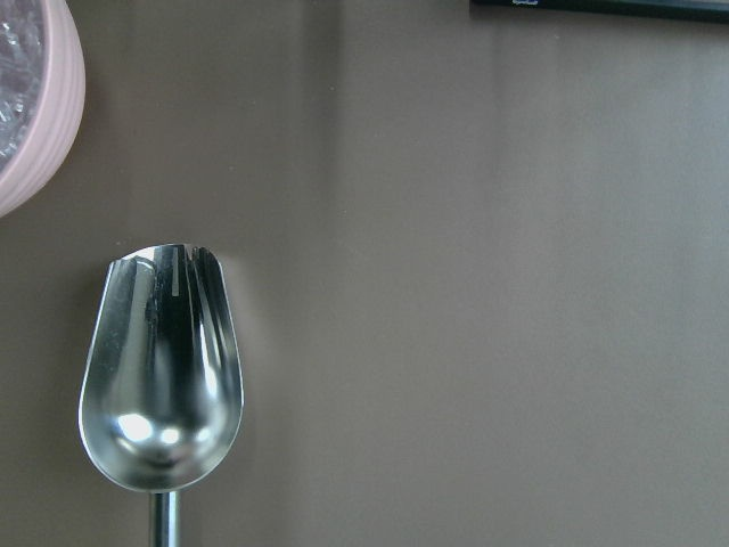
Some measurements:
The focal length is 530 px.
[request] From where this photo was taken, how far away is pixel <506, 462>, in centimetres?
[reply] 35.1
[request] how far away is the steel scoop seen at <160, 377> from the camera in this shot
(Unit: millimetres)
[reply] 324
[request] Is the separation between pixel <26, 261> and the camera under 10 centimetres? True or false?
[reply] false
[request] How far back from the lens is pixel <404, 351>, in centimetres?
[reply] 34.8
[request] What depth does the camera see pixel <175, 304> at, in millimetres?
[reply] 330
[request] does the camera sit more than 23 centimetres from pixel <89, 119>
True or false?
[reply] true
